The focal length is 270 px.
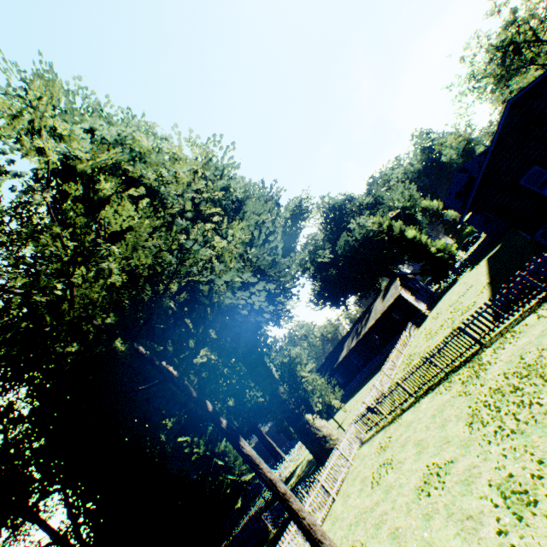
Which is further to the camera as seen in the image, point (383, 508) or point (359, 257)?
point (359, 257)

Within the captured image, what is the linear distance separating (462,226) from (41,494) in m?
84.9

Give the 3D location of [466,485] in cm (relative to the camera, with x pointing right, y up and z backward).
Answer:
(513, -565, -728)

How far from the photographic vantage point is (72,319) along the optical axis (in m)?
9.80

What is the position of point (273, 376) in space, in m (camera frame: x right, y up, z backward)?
(0.04, -10.21, -27.12)

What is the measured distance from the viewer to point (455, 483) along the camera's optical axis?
304 inches

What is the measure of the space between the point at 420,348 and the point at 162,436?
2384 inches

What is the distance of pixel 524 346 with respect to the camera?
1004 cm

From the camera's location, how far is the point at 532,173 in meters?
29.3

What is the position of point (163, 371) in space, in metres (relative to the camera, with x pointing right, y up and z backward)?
(-4.56, -4.07, -11.37)

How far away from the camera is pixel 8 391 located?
13875mm

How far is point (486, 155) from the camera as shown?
616 inches

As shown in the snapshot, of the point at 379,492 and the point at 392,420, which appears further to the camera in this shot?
the point at 392,420

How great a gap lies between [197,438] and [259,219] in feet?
130

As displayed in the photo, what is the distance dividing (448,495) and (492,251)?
31.7m

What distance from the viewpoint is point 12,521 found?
43.3 feet

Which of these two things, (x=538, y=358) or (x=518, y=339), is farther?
(x=518, y=339)

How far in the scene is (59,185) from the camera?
16141 mm

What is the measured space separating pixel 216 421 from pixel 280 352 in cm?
6409

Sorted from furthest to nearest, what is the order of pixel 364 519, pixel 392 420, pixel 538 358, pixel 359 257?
1. pixel 359 257
2. pixel 392 420
3. pixel 364 519
4. pixel 538 358

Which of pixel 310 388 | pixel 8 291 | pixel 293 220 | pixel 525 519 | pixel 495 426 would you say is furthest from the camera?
pixel 293 220

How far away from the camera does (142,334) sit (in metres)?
17.3

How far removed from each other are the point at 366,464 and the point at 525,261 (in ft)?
53.1
